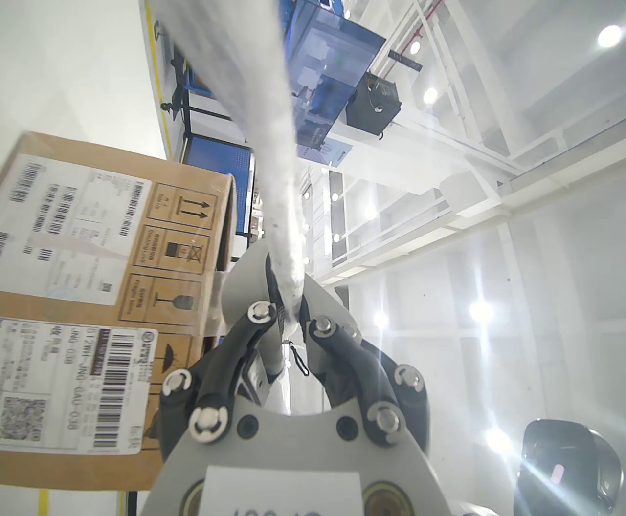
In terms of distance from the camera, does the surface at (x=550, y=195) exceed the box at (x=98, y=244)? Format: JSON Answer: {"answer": true}
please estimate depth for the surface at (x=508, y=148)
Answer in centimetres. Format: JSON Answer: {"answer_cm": 379.5}
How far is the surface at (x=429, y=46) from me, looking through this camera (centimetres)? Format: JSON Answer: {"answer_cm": 381.3}
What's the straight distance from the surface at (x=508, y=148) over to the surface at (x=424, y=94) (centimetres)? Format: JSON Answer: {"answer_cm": 173.6}
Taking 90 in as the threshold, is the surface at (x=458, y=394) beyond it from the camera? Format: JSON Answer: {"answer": true}
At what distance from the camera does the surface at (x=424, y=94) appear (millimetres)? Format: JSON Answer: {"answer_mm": 3956}
